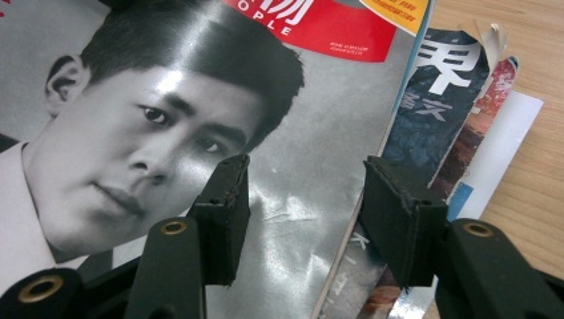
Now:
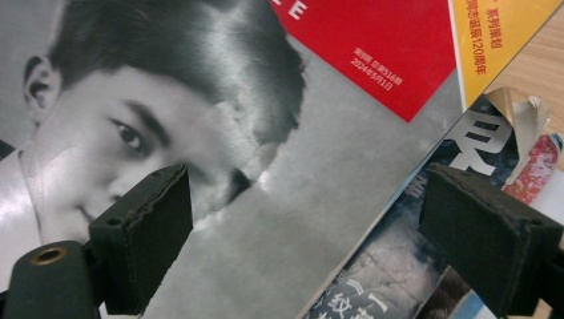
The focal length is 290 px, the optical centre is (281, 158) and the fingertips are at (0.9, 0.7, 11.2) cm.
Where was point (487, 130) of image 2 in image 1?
[459, 56]
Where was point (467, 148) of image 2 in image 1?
[446, 70]
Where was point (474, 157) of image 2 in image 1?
[452, 76]
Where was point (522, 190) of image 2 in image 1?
[491, 101]
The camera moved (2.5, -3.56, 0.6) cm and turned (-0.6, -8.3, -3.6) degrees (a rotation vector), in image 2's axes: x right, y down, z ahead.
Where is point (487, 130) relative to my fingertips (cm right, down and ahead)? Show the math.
Same point in image 1: (459, 56)
Lens distortion: small
With the camera's turn undone = (459, 56) rotated by (0.6, 8.3, 3.6) degrees = (531, 55)
Disparity in y = 55 - 130 = -75 px
Pixels from centre = 55 - 158 = -103 px
Depth = (focal length * move down - pixels from centre * move ahead) / disparity = (290 * (-3.56) - (-103) * 0.6) / (-75) = (-1032.4 - (-61.8)) / (-75) = -970.6 / (-75) = 12.9 cm
Right of the camera = (x - centre x) * depth / focal length = (487 - 281) * 12.9 / 290 = 9.2 cm
Down from the camera = (y - centre y) * depth / focal length = (130 - 158) * 12.9 / 290 = -1.2 cm
From the fingertips = (right, down, depth) - fingertips = (9.2, -1.2, 12.9) - (0.9, 0.7, 11.2) = (8.3, -1.9, 1.7) cm
Would closing now pinch that exact spot? no
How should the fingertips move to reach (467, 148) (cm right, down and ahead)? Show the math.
Same point in image 1: (446, 70)
Lens distortion: small
With the camera's turn undone = (446, 70) rotated by (0.6, 8.3, 3.6) degrees = (514, 70)
Disparity in y = 70 - 148 = -78 px
Pixels from centre = 70 - 158 = -88 px
Depth = (focal length * move down - pixels from centre * move ahead) / disparity = (290 * (-3.56) - (-88) * 0.6) / (-78) = (-1032.4 - (-52.8)) / (-78) = -979.6 / (-78) = 12.6 cm
Right of the camera = (x - centre x) * depth / focal length = (467 - 281) * 12.6 / 290 = 8.1 cm
Down from the camera = (y - centre y) * depth / focal length = (148 - 158) * 12.6 / 290 = -0.4 cm
From the fingertips = (right, down, depth) - fingertips = (8.1, -0.4, 12.6) - (0.9, 0.7, 11.2) = (7.2, -1.1, 1.4) cm
Would closing now pinch that exact spot? no
